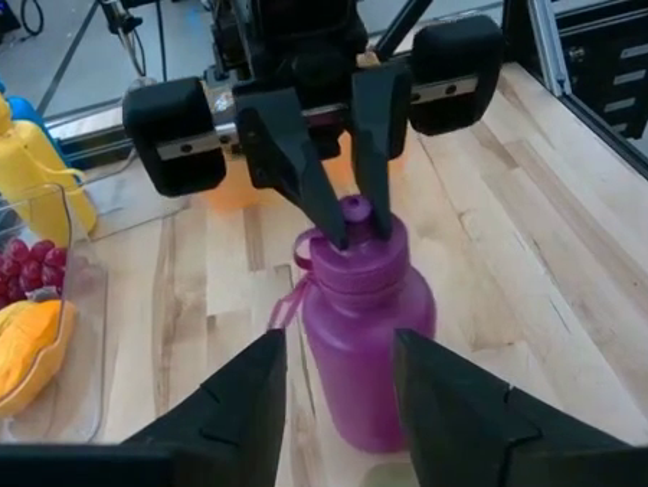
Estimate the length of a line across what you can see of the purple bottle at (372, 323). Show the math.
Actual span ≈ 6.9 cm
Opposite edges: (308, 344), (435, 304)
Apparent span = sqrt((435 - 308)^2 + (344 - 304)^2) = 133 px
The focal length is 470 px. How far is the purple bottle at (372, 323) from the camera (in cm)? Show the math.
Distance from the camera = focal length * actual span / apparent span = 470 * 6.9 / 133 = 24.4 cm
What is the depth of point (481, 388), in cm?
7.5
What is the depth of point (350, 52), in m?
0.23
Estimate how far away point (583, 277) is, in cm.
39.5
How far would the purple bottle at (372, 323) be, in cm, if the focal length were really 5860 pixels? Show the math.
Distance from the camera = focal length * actual span / apparent span = 5860 * 6.9 / 133 = 304.0 cm
